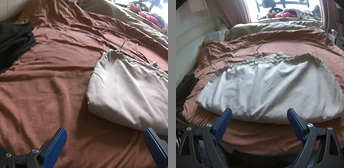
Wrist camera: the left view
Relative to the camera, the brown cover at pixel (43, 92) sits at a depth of 23 cm.
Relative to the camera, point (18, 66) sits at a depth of 27 cm.
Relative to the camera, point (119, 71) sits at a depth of 33 cm.
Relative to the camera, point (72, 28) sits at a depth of 57 cm.
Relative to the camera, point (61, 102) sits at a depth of 22 cm.
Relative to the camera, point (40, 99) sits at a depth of 21 cm.
